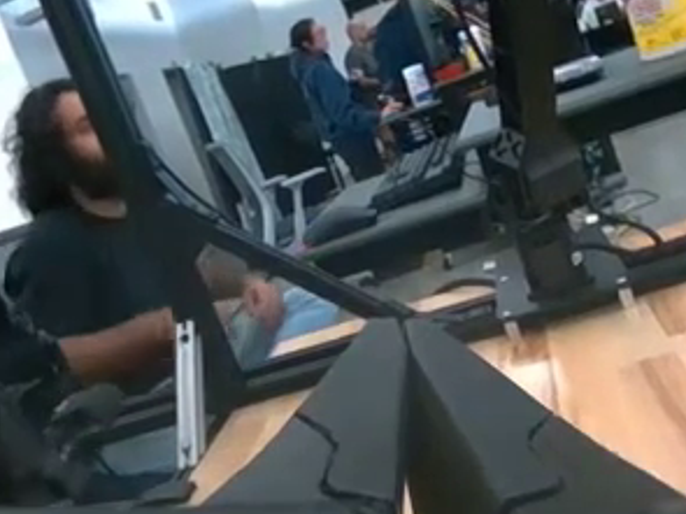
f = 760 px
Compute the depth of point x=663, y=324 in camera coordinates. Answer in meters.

0.625 m

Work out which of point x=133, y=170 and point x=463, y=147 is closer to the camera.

point x=133, y=170

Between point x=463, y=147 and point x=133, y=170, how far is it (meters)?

0.562 m

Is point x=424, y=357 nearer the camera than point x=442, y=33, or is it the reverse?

point x=424, y=357

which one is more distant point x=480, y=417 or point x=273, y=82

point x=273, y=82

